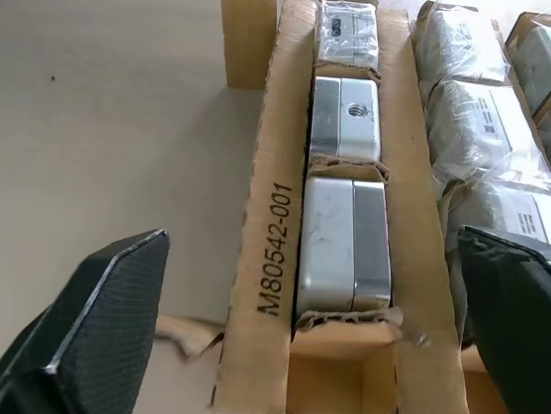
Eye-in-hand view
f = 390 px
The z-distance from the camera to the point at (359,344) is 4.2 in.
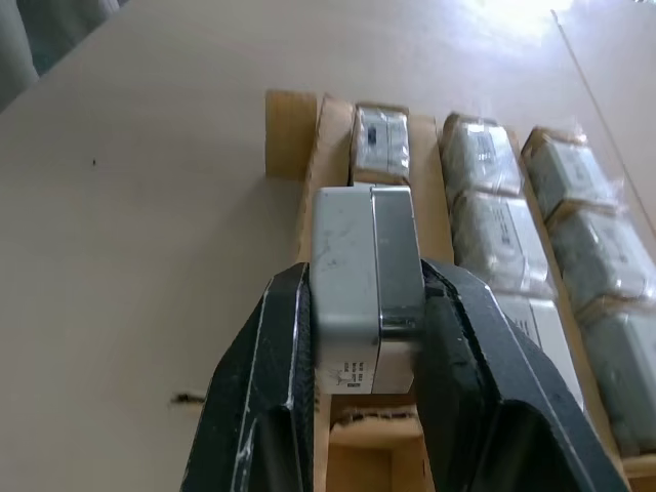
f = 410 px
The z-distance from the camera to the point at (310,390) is 2.7 in.
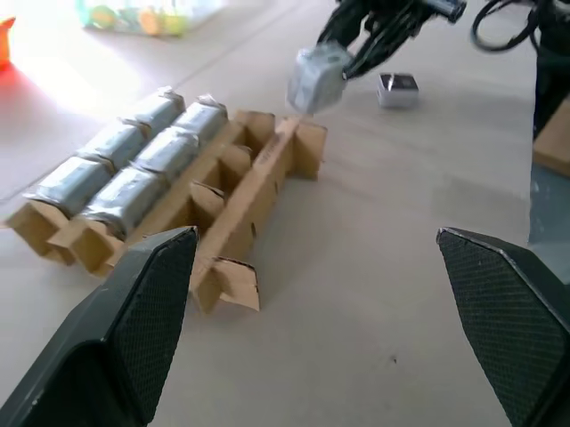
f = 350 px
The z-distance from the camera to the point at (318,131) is 10.9 in.
